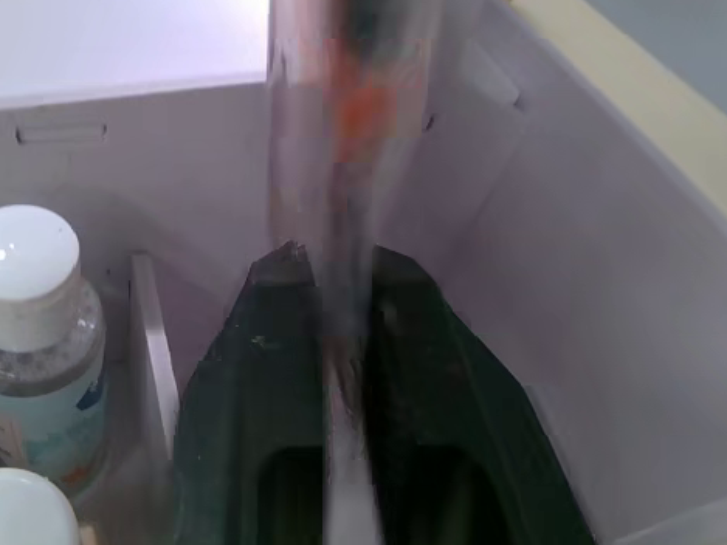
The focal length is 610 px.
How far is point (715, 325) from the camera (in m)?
0.14
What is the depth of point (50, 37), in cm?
14.6
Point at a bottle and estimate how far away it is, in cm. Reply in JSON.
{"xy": [30, 321], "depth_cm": 11.8}
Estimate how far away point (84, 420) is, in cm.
14.5
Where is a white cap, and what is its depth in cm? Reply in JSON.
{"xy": [16, 251], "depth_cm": 11.8}
